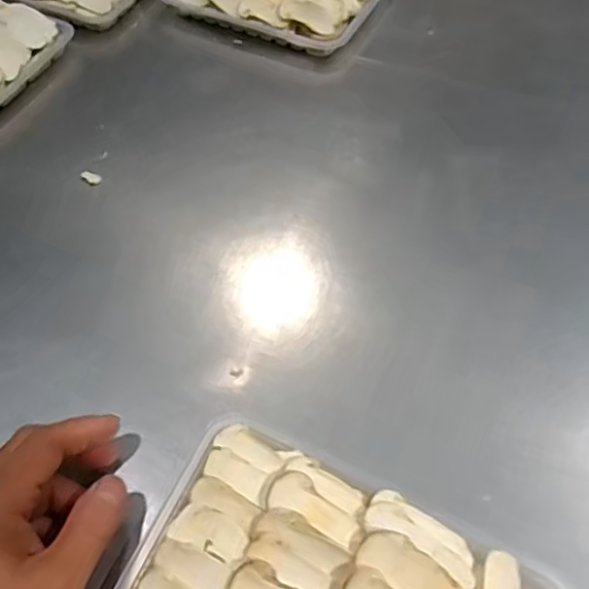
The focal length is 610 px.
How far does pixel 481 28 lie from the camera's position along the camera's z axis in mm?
559

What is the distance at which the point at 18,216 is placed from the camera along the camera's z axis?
403 millimetres

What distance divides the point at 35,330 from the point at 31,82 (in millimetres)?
239

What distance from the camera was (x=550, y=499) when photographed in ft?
2.00

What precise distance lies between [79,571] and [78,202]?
25.3 cm

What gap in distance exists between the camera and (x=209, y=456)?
0.999 ft

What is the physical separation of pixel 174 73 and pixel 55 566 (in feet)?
1.26

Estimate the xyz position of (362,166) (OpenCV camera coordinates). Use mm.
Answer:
(57, -115, 544)

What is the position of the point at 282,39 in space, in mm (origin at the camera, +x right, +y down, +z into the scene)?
(-12, -221, 510)

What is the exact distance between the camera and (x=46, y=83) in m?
0.48

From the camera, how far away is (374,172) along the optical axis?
55.1 cm

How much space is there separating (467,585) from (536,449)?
356 millimetres

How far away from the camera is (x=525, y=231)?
580 millimetres

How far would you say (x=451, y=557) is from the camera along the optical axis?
0.29m

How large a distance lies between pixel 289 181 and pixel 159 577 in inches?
13.32

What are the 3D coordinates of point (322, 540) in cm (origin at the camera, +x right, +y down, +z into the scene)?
(1.0, 10.8, 28.4)

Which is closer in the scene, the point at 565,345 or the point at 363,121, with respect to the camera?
the point at 363,121

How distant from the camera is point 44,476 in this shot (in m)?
0.27

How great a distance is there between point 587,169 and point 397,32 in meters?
0.20
